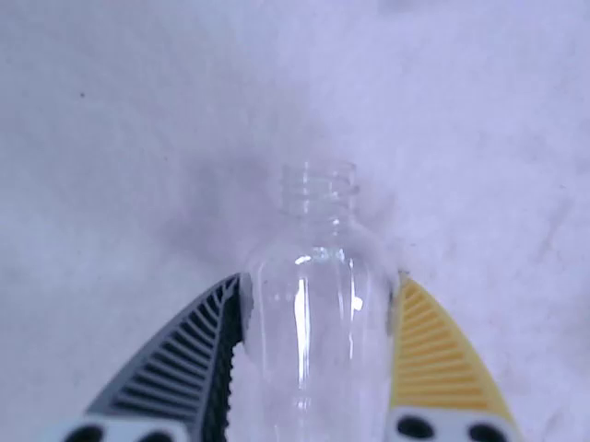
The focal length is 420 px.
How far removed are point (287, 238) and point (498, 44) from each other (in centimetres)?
9.3

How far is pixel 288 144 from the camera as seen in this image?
5.23 inches

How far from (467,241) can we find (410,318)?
50 millimetres

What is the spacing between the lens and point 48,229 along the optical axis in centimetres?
13.0

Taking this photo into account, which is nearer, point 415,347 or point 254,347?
point 415,347

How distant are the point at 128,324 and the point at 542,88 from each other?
0.16 meters

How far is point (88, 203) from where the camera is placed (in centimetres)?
13.0

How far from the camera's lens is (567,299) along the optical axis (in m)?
0.15

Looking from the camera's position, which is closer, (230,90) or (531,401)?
(230,90)

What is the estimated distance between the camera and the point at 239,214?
13.5 centimetres

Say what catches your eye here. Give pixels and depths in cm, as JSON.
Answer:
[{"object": "open-necked bottle", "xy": [315, 317], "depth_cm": 13.0}]

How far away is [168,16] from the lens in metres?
0.12

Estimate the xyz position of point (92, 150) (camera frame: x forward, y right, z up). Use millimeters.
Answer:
(127, -62, 22)

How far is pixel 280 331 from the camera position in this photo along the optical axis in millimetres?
131

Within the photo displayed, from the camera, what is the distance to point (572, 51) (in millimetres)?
138

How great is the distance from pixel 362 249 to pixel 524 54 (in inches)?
3.28

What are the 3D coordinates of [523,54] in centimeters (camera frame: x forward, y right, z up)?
(13.7, 7.4, 5.5)

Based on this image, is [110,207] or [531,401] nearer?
[110,207]
